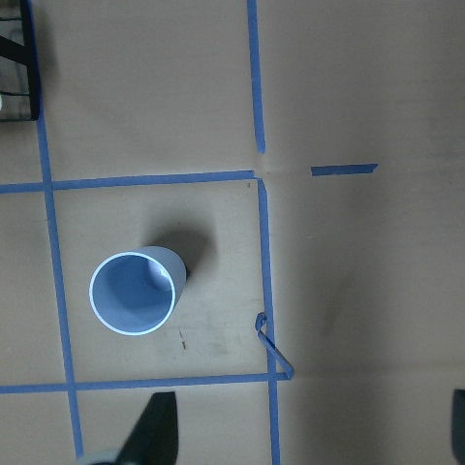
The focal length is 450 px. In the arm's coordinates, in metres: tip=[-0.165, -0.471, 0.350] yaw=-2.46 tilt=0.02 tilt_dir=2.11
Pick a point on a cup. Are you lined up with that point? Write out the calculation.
Cup: pixel (137, 285)
Spot straight below the gripper: (294, 244)
Offset right in the picture: about -0.174 m
Offset up in the picture: about -0.042 m
Picture right, in the arm's axes = (cos(yaw), sin(yaw)) = (cos(-2.46), sin(-2.46)) = (-0.777, -0.630)
Picture up, in the arm's axes = (-sin(yaw), cos(yaw)) = (0.630, -0.777)
Move = offset right * picture right + offset up * picture up = -0.174 * (-0.777, -0.630) + (-0.042) * (0.630, -0.777) = (0.109, 0.142) m
Target = tip + move = (-0.165, -0.471) + (0.109, 0.142) = (-0.056, -0.329) m
Length of the move = sqrt(0.109^2 + 0.142^2) = 0.179 m
Lined up (within 0.02 m)? 0.179 >= 0.02, so no
